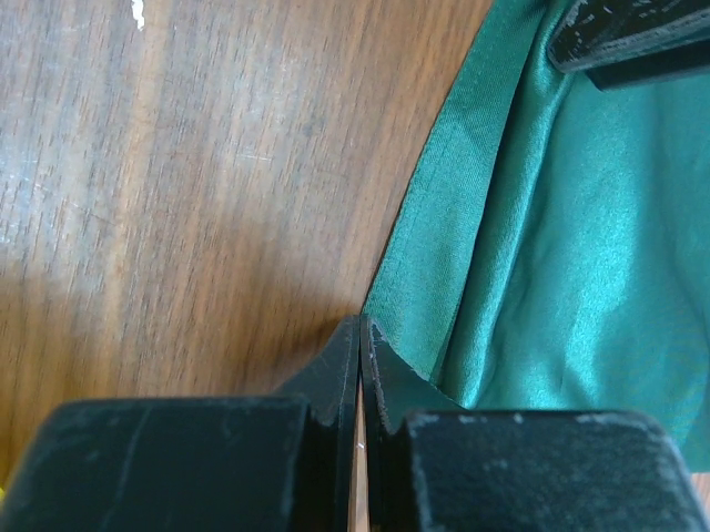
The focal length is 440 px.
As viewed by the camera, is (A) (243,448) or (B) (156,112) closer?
(A) (243,448)

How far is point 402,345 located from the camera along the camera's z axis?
0.162m

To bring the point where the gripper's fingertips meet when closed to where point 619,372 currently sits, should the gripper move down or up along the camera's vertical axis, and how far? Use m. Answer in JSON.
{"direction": "down", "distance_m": 0.029}

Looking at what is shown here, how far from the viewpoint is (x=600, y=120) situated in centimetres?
17.4

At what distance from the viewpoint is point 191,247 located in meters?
0.128

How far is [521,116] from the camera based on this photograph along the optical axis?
15.9 centimetres

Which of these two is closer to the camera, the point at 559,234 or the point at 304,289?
the point at 304,289

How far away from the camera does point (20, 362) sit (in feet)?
0.381

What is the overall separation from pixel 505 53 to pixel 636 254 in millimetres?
107

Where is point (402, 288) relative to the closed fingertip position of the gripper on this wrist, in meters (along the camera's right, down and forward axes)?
(0.015, -0.012, 0.009)

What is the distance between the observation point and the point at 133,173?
0.119 metres

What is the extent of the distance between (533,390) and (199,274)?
13.8 cm

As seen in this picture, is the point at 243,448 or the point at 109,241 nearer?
the point at 243,448

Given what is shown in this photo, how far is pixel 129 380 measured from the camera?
0.128 meters

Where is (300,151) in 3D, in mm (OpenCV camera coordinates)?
(-20, -38, 136)

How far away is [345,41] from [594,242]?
12.8cm

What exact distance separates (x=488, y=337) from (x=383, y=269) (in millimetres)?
49

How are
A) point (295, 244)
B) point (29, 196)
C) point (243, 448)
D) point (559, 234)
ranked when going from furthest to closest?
point (559, 234)
point (295, 244)
point (29, 196)
point (243, 448)

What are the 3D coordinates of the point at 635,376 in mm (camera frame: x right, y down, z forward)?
(130, 49, 206)

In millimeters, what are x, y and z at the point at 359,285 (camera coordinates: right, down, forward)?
(-1, 4, 153)

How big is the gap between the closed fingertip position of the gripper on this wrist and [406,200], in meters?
0.047

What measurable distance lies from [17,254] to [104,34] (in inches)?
2.40

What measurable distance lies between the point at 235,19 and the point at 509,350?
14.9cm

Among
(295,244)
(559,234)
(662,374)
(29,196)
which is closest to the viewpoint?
(29,196)

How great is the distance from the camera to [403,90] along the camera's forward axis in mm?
146

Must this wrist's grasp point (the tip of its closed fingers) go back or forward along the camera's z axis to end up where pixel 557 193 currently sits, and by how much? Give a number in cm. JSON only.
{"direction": "forward", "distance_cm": 2.5}

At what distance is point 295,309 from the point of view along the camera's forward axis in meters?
0.145
